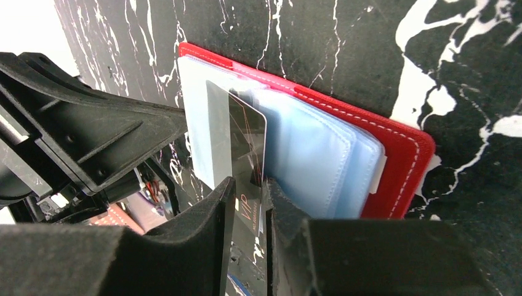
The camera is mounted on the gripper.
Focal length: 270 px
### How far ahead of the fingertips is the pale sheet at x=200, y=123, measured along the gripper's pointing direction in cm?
3.9cm

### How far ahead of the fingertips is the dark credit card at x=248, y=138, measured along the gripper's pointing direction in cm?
0.8cm

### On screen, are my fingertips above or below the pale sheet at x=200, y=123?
below

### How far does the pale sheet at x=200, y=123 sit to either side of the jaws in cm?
3.0cm to the left

